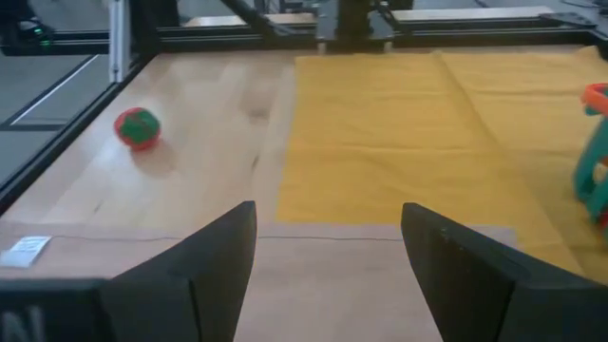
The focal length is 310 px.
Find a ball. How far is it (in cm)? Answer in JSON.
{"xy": [136, 123], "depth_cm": 32.2}
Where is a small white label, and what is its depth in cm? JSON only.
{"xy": [20, 256], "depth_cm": 24.8}
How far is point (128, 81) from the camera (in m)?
0.48
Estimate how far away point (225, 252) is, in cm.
7.2
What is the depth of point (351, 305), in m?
0.21
